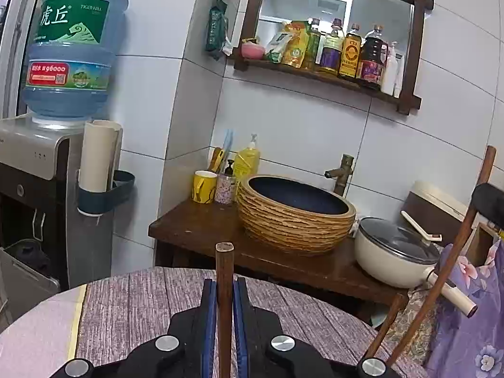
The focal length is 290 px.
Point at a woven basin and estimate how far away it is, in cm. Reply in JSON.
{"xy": [302, 218], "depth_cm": 74.0}
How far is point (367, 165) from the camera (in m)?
1.04
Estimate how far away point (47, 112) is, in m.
0.65
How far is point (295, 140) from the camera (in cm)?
109.3
